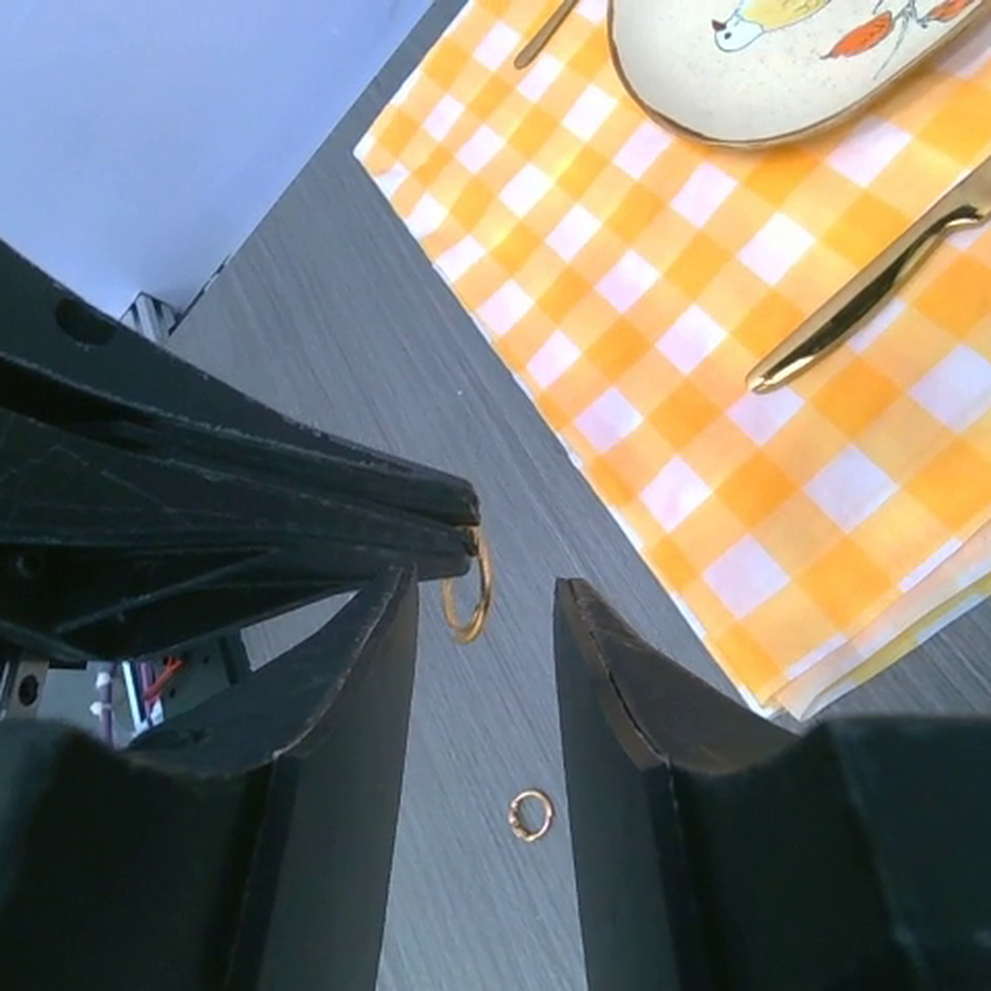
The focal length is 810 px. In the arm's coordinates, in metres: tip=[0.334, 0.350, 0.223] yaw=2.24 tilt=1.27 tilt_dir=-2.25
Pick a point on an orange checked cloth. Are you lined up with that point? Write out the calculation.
Orange checked cloth: pixel (826, 517)
Spot straight below the gripper: (790, 682)
Gap right in the image ≈ 0.019 m
Gap up in the image ≈ 0.061 m
Image right, in the arm's axes = (cos(yaw), sin(yaw)) = (cos(2.24), sin(2.24)) = (-0.620, 0.784)
Image up, in the arm's axes = (-sin(yaw), cos(yaw)) = (-0.784, -0.620)
Move = gap right * image right + gap up * image up = 0.019 * (-0.620, 0.784) + 0.061 * (-0.784, -0.620) = (-0.060, -0.023) m
Target = tip + move = (0.334, 0.350) + (-0.060, -0.023) = (0.274, 0.327) m
Length of the move = sqrt((-0.060)^2 + (-0.023)^2) = 0.064 m
Lined up (within 0.02 m)? 0.064 >= 0.02, so no
